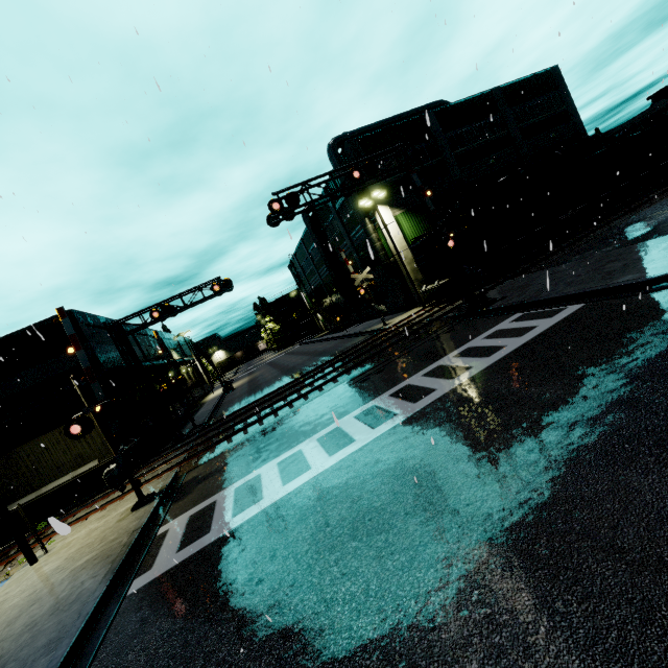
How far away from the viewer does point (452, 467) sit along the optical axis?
595 centimetres

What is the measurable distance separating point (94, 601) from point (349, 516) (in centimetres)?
573

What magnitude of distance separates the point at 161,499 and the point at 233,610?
26.8 ft

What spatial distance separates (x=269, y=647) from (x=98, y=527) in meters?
11.2

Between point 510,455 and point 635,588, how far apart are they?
99.0 inches

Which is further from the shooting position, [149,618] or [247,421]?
[247,421]

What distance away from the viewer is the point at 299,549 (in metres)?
5.81

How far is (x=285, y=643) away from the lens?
4.18m

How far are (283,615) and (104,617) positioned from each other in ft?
15.1

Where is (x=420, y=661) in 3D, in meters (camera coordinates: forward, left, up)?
(3.27, -0.84, -3.21)

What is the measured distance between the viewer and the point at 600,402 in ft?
18.7

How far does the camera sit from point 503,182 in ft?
98.4

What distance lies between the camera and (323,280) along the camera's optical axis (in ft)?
167

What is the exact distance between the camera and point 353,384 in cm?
1520

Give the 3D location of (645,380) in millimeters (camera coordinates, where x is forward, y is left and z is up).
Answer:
(5676, -5294, -789)

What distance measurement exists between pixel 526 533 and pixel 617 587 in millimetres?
992

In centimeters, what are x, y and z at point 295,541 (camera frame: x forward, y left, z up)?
(608, 69, -377)

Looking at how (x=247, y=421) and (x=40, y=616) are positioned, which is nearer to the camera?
(x=40, y=616)

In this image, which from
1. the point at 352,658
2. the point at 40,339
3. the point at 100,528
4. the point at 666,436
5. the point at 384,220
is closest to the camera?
the point at 352,658

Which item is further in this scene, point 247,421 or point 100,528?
point 247,421

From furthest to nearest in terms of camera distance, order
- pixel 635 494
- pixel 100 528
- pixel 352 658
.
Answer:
1. pixel 100 528
2. pixel 635 494
3. pixel 352 658

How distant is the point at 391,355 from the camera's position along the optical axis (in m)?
17.2

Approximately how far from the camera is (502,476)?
5.13 metres
